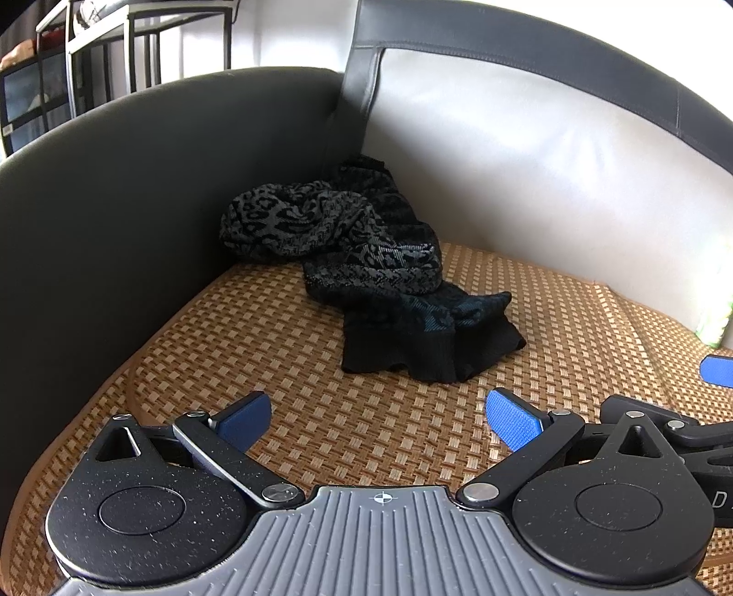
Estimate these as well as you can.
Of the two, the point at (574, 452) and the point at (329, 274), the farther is the point at (329, 274).
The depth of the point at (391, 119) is 0.587 metres.
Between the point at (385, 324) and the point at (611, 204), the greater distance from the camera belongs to the point at (611, 204).
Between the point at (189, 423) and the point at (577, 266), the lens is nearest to the point at (189, 423).
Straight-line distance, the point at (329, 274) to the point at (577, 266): 0.484 metres.
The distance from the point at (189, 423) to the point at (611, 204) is 0.687 metres.
